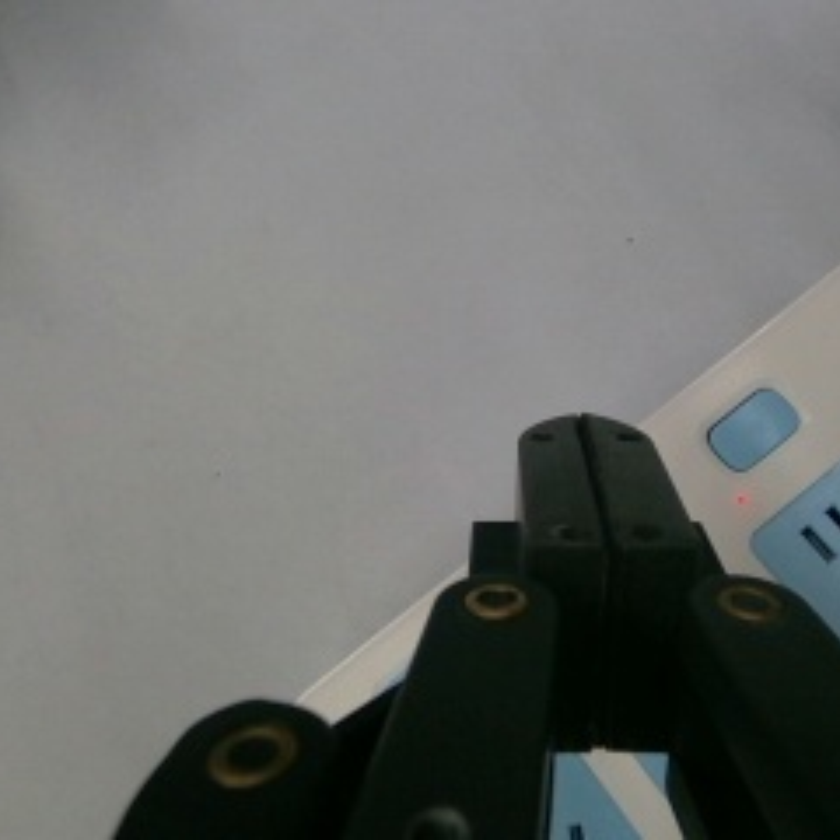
Hit the blue switch from its left side, as seen in the image: would it move toward the picture's middle?
no
Once the photo is flipped top to bottom, which side of the frame holds the blue switch, left or right?
right
